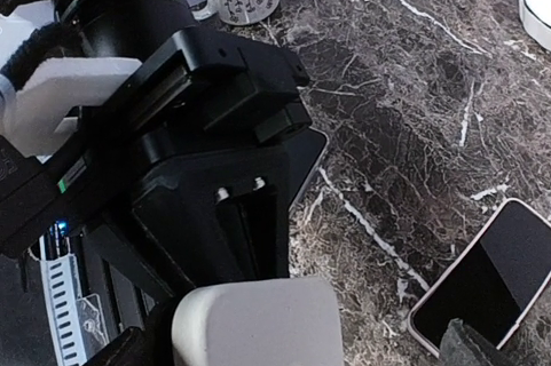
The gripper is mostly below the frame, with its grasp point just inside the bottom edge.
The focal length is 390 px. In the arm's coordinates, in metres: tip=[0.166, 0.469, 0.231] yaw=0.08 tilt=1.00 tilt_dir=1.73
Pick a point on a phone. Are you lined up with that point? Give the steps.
Phone: pixel (498, 277)
Going straight down, the gripper lands at: (306, 354)
Gap right in the image ≈ 0.138 m
Gap up in the image ≈ 0.055 m
Image right, in the arm's axes = (cos(yaw), sin(yaw)) = (cos(0.08), sin(0.08)) = (0.997, 0.080)
Image up, in the arm's axes = (-sin(yaw), cos(yaw)) = (-0.080, 0.997)
Move = gap right · image right + gap up · image up = 0.138 · (0.997, 0.080) + 0.055 · (-0.080, 0.997) = (0.133, 0.066) m
Target = tip + move = (0.166, 0.469) + (0.133, 0.066) = (0.299, 0.535) m
Length of the move = √(0.133² + 0.066²) = 0.148 m
Lined up (within 0.02 m)? 0.148 ≥ 0.02, so no
